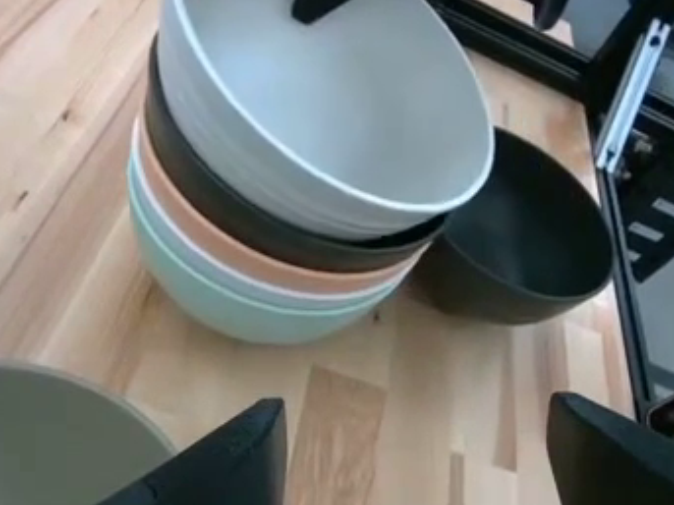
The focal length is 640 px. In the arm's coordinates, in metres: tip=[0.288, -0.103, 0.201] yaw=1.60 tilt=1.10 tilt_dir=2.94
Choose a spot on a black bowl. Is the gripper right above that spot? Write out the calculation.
Black bowl: at (539, 256)
Spot straight below the gripper: below the picture
Error right in the picture ~ 0.206 m
Error up in the picture ~ 0.272 m
Picture right, in the arm's axes = (cos(yaw), sin(yaw)) = (cos(1.60), sin(1.60)) = (-0.029, 1.000)
Picture up, in the arm's axes = (-sin(yaw), cos(yaw)) = (-1.000, -0.029)
Move = error right * picture right + error up * picture up = 0.206 * (-0.029, 1.000) + 0.272 * (-1.000, -0.029) = (-0.278, 0.198) m
New position = tip + move = (0.288, -0.103) + (-0.278, 0.198) = (0.010, 0.095) m
Distance to move = sqrt((-0.278)**2 + 0.198**2) = 0.341 m
Lined up (within 0.02 m)? 0.341 >= 0.02, so no
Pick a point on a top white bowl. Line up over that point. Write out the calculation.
Top white bowl: at (331, 111)
Spot straight below the gripper: below the picture
Error right in the picture ~ 0.015 m
Error up in the picture ~ 0.234 m
Picture right, in the arm's axes = (cos(yaw), sin(yaw)) = (cos(1.60), sin(1.60)) = (-0.029, 1.000)
Picture up, in the arm's axes = (-sin(yaw), cos(yaw)) = (-1.000, -0.029)
Move = error right * picture right + error up * picture up = 0.015 * (-0.029, 1.000) + 0.234 * (-1.000, -0.029) = (-0.234, 0.008) m
New position = tip + move = (0.288, -0.103) + (-0.234, 0.008) = (0.054, -0.095) m
Distance to move = sqrt((-0.234)**2 + 0.008**2) = 0.234 m
Lined up to begin with (within 0.02 m)? 0.234 >= 0.02, so no
